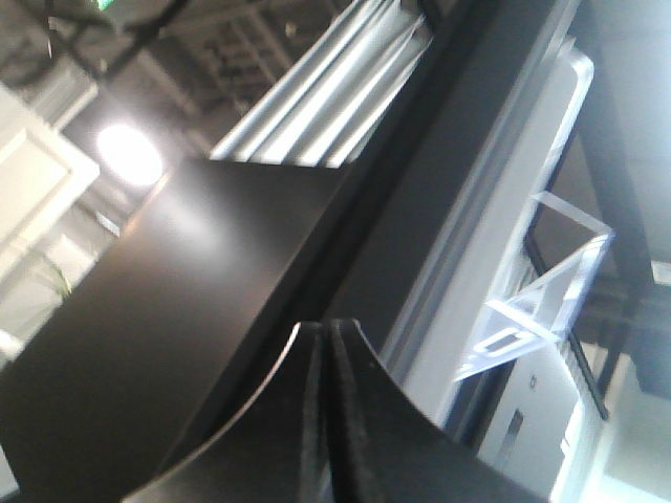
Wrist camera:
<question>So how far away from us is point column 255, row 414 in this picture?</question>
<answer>approx. 7.8 cm</answer>
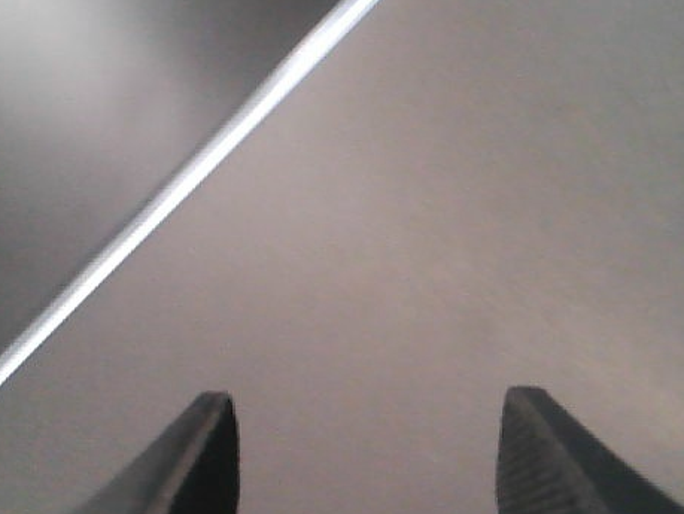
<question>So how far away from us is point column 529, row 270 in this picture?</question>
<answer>approx. 37.4 cm</answer>
